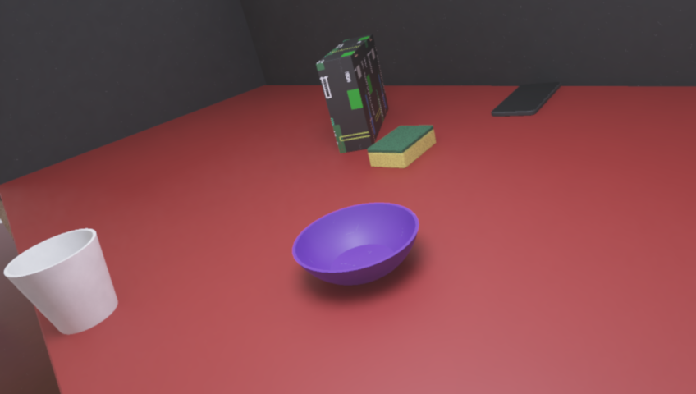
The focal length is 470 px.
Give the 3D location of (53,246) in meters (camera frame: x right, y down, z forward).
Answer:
(-0.334, 0.056, 0.532)

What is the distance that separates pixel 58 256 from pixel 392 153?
1.457ft

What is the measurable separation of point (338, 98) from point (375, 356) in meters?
0.500

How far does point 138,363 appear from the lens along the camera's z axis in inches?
16.92

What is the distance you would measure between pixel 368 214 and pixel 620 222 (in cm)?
24.7

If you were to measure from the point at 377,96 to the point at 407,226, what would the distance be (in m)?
0.480

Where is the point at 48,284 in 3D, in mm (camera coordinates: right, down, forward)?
(-297, 87, 465)

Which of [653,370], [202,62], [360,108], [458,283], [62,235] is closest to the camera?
[653,370]

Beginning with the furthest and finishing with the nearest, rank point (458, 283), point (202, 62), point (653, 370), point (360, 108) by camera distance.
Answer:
point (202, 62)
point (360, 108)
point (458, 283)
point (653, 370)

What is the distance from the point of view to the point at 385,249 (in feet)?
1.621

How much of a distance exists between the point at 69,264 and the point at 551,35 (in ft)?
2.698

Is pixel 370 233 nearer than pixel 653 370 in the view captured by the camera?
No

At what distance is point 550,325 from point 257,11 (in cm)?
145.5

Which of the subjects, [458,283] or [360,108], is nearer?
[458,283]

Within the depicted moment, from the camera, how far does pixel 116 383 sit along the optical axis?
16.20 inches

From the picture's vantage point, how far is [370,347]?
1.230 ft

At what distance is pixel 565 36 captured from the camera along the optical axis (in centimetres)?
81.9

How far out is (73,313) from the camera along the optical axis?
0.489 m

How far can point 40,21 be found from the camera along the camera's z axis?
49.80 inches

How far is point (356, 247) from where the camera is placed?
511 mm

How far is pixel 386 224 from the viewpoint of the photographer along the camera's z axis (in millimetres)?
508

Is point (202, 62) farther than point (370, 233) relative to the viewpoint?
Yes

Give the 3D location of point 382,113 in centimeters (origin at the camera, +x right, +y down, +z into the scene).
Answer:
(6.7, -16.4, 92.3)
